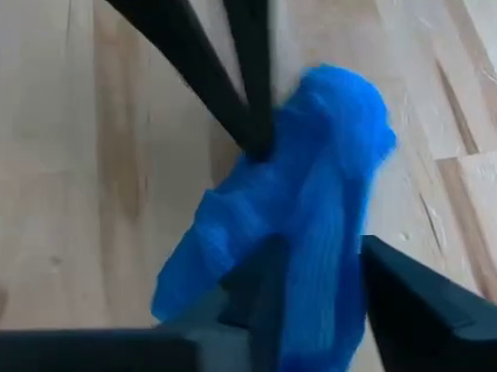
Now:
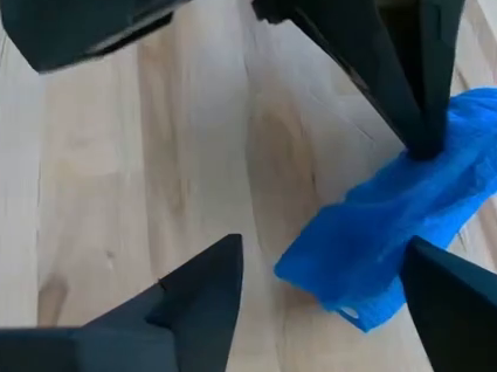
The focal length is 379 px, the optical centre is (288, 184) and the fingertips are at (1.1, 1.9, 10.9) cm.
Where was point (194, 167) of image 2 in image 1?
[153, 168]
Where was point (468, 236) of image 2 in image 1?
[445, 240]
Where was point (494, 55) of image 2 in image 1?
[476, 49]
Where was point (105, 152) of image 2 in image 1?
[54, 148]
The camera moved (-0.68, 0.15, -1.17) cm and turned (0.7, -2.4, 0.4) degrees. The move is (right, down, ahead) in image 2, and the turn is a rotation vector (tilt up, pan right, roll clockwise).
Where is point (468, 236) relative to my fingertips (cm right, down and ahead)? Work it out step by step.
Match in image 1: (445, 240)
Lens distortion: small
With the camera's turn undone = (445, 240) rotated by (-0.7, 2.4, -0.4) degrees = (465, 245)
Shift in y = 245 - 236 = 9 px, too small to triangulate
Depth by eye: about 15.1 cm
Right of the camera = (x - centre x) * depth / focal length = (468 - 288) * 15.1 / 379 = 7.2 cm
Down from the camera = (y - centre y) * depth / focal length = (236 - 184) * 15.1 / 379 = 2.1 cm
From the fingertips = (right, down, depth) - fingertips = (7.2, 2.1, 15.1) - (1.1, 1.9, 10.9) = (6.1, 0.2, 4.2) cm
Between the fingers? no
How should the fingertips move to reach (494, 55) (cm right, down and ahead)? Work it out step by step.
Match in image 1: (476, 49)
Lens distortion: small
With the camera's turn undone = (476, 49) rotated by (-0.7, 2.4, -0.4) degrees = (494, 50)
Shift in y = 50 - 55 = -5 px, too small to triangulate
Depth by eye: about 18.2 cm
Right of the camera: about 10.0 cm
Down from the camera: about -6.3 cm
From the fingertips = (right, down, depth) - fingertips = (10.0, -6.3, 18.2) - (1.1, 1.9, 10.9) = (8.9, -8.2, 7.3) cm
Between the fingers? no
